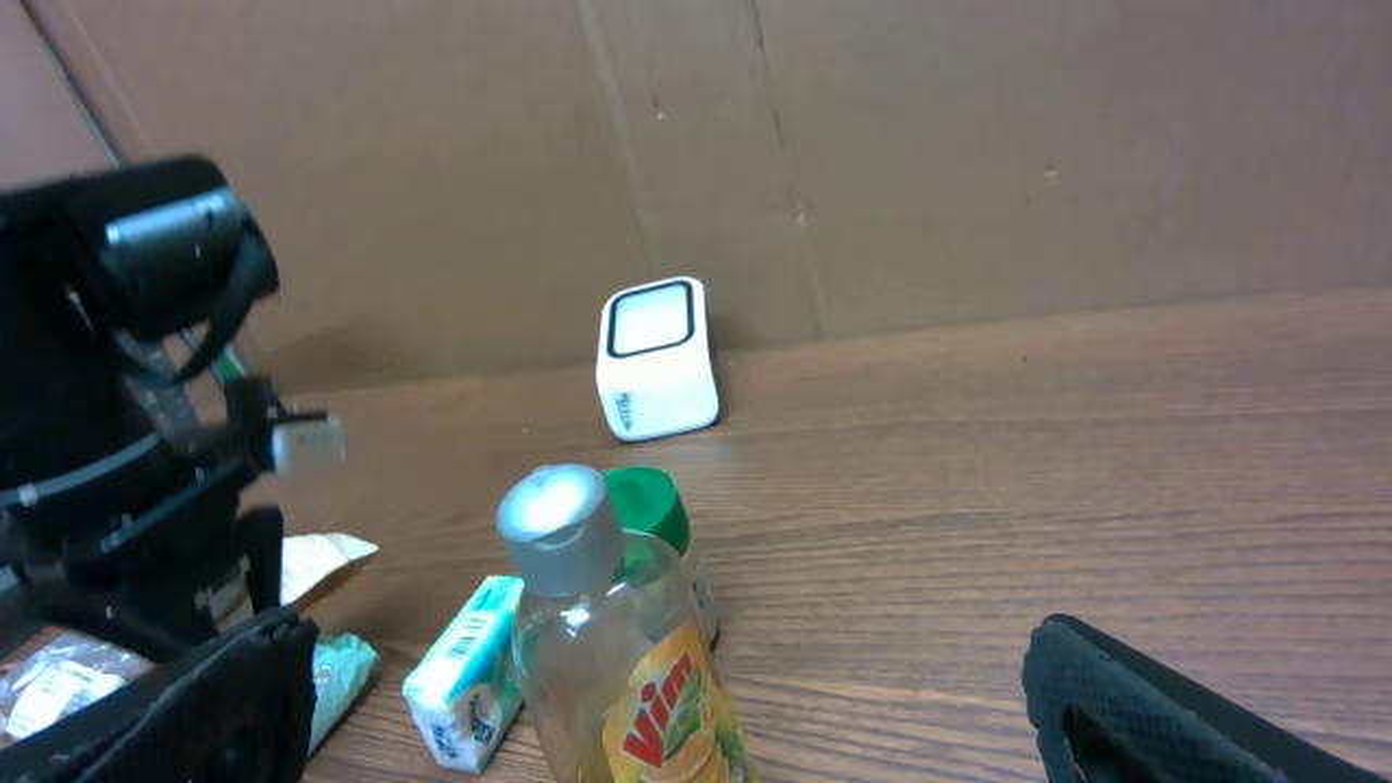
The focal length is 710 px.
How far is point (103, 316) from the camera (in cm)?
27.6
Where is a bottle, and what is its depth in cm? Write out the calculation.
Pixel: (631, 707)
Edge pixels: (516, 672), (692, 609)
Size in pixels = √((692 − 516)² + (672 − 609)²) = 187 px
Real size ≈ 5.3 cm
Depth = focal length × real size ÷ size in pixels = 710 × 5.3 ÷ 187 = 20.1 cm
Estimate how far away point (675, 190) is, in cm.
61.9
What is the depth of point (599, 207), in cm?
65.6
